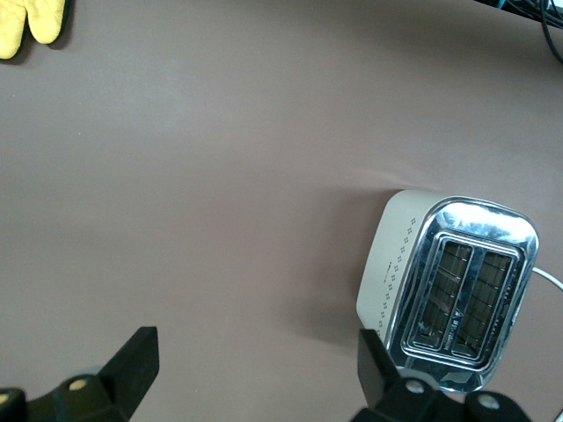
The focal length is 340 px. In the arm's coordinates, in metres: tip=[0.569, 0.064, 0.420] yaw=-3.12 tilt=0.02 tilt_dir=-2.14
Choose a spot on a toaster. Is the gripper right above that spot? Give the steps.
Toaster: at (452, 258)
Where the gripper would land: (272, 223)
Offset right in the image: about 0.229 m
Offset up in the image: about -0.028 m
Image right, in the arm's axes = (cos(yaw), sin(yaw)) = (cos(-3.12), sin(-3.12)) = (-1.000, -0.022)
Image up, in the arm's axes = (-sin(yaw), cos(yaw)) = (0.022, -1.000)
Move = offset right * image right + offset up * image up = 0.229 * (-1.000, -0.022) + (-0.028) * (0.022, -1.000) = (-0.230, 0.023) m
Target = tip + move = (0.569, 0.064) + (-0.230, 0.023) = (0.339, 0.087) m
Distance to move = sqrt((-0.230)^2 + 0.023^2) = 0.231 m
Lined up (within 0.02 m)? 0.231 >= 0.02, so no
